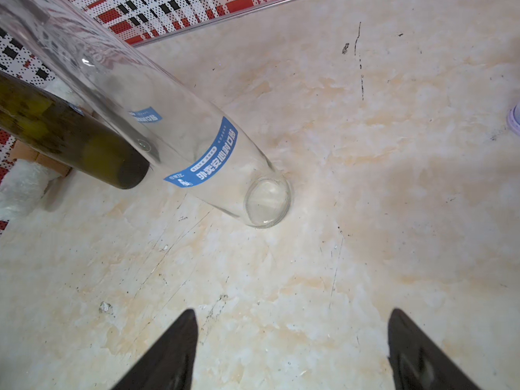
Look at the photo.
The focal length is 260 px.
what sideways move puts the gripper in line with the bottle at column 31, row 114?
left by 32.9 centimetres
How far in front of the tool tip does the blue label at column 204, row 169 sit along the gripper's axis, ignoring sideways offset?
13.1 centimetres
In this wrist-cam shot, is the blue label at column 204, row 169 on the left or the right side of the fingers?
left
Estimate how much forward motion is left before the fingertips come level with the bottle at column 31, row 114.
26.4 centimetres
